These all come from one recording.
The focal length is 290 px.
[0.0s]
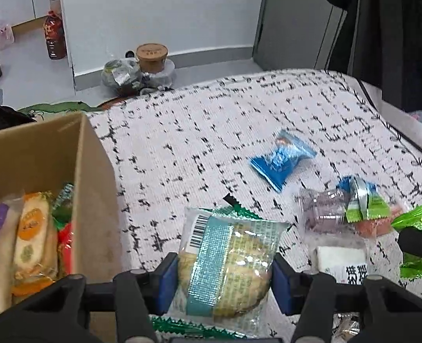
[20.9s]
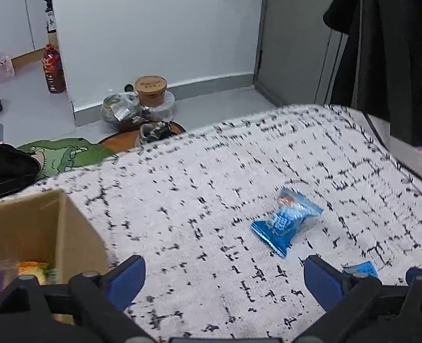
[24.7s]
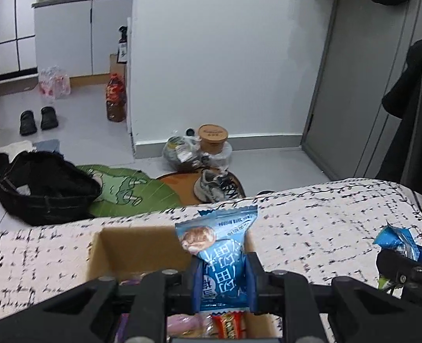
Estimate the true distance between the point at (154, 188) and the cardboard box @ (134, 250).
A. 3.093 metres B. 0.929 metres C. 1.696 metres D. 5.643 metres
B.

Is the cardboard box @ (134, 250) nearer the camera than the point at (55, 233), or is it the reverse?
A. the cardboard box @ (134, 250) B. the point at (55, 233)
A.

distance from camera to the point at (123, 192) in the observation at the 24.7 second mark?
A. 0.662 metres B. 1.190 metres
B.

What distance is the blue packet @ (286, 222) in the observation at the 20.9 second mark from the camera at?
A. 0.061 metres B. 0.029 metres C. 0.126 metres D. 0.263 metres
D.

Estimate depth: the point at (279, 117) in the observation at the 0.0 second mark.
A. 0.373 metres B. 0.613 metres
A.

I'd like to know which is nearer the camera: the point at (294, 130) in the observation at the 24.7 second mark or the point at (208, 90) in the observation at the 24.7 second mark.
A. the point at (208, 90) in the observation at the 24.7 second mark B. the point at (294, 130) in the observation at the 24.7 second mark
A.

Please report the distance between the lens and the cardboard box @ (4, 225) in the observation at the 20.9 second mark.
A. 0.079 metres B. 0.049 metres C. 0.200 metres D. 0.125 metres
C.

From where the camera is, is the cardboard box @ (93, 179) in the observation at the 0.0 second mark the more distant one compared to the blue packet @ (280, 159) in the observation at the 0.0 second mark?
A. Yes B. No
B.

